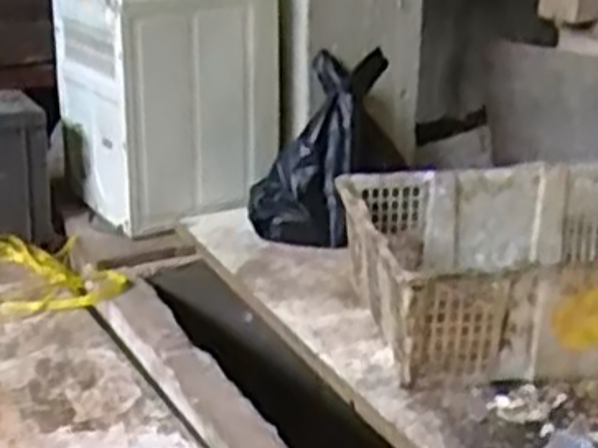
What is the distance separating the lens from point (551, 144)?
1948 millimetres

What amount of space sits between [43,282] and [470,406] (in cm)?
72.6

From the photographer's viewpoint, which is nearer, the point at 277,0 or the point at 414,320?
the point at 414,320

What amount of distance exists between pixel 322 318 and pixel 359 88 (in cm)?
40.4

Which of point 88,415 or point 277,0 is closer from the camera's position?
point 88,415

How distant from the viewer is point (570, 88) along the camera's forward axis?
190.8 centimetres

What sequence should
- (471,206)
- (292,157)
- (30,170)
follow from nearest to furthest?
(471,206) < (292,157) < (30,170)

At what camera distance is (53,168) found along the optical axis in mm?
2026

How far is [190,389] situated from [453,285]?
362 mm

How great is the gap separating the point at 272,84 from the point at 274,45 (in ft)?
0.221

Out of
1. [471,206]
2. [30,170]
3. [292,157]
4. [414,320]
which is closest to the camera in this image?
[414,320]

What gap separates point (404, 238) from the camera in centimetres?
153.0

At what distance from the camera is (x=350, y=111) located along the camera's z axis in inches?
63.56

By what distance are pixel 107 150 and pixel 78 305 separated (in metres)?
0.314

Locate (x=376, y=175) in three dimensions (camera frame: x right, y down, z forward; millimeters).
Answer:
(108, -69, 1475)

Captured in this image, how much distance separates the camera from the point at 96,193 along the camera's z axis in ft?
5.981

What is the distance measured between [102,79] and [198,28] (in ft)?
0.575

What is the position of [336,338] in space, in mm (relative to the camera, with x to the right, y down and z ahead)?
(49, 150, 1363)

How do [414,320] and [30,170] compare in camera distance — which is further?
[30,170]

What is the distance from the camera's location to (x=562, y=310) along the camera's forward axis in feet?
4.140

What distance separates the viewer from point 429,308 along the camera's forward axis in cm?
119.7

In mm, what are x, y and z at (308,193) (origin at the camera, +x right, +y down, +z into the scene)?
(15, -49, 1655)

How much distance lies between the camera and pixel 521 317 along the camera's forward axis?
1254 mm
